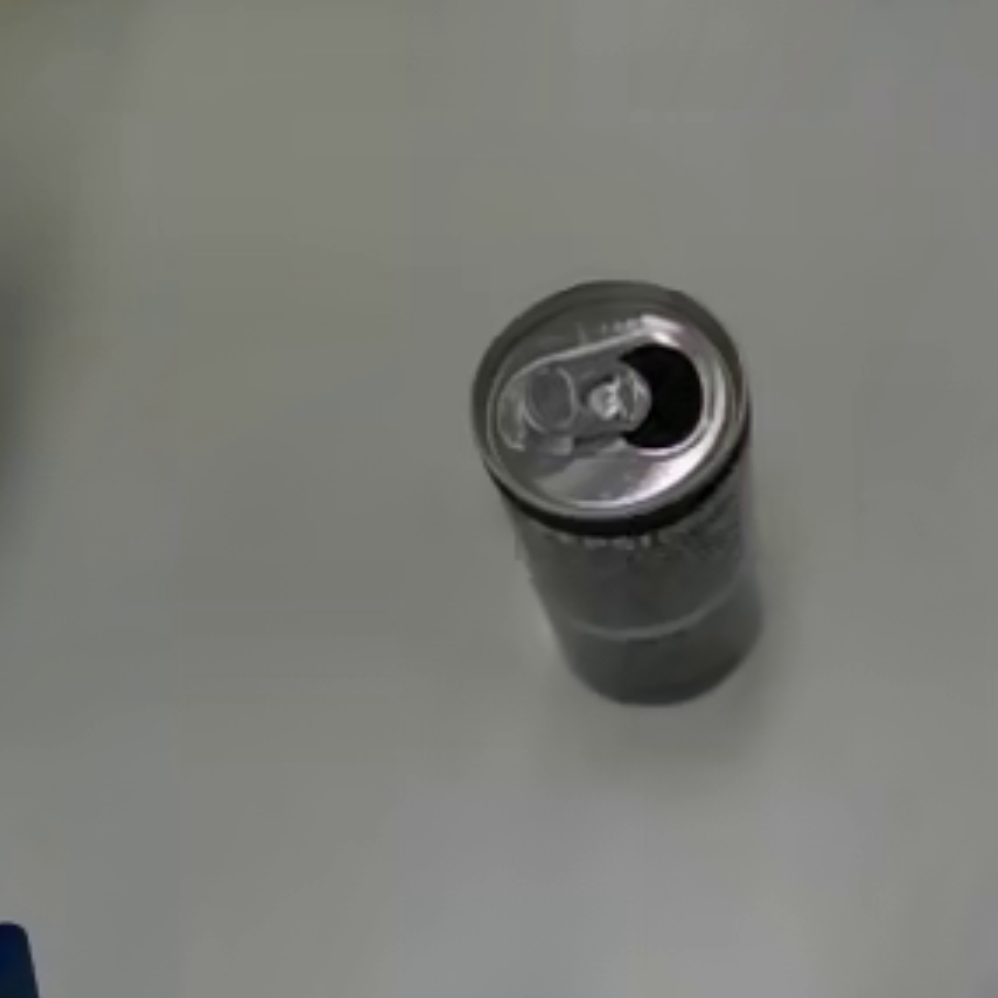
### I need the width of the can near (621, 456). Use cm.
I'd put it at 5 centimeters.

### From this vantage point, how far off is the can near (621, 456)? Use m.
Depth: 0.25 meters.

